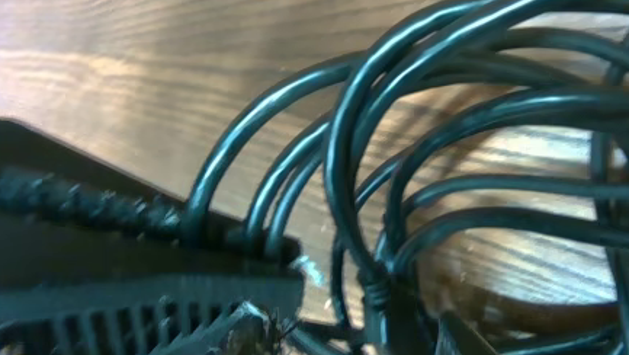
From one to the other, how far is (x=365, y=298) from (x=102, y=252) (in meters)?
0.058

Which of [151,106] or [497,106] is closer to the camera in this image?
[497,106]

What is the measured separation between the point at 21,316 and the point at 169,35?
182 millimetres

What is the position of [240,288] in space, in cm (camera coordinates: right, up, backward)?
(-1.7, -2.5, -11.1)

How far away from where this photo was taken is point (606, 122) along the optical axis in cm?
8.9

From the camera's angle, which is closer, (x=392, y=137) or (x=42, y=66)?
(x=392, y=137)

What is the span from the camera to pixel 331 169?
0.326 ft

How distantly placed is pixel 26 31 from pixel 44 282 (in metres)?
0.351

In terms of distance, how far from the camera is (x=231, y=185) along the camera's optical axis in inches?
8.77

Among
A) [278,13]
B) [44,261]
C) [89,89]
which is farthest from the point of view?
[89,89]

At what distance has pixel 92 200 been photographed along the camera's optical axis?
10.9 cm

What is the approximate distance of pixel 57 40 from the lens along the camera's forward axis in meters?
0.335

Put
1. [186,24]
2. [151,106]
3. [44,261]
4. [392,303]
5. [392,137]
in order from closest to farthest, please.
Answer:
[44,261] < [392,303] < [392,137] < [186,24] < [151,106]

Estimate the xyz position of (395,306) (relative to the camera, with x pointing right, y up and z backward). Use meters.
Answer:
(0.020, -0.032, -0.116)

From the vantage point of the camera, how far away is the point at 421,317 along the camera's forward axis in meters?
0.122

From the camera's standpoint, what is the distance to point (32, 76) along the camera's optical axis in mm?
373

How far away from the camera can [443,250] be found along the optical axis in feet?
0.496

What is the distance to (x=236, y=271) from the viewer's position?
110 mm

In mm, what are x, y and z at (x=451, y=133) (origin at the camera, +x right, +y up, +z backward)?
(33, 11, -110)

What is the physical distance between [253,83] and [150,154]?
9.5cm

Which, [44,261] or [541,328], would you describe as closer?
[44,261]

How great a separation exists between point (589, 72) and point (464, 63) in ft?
0.137
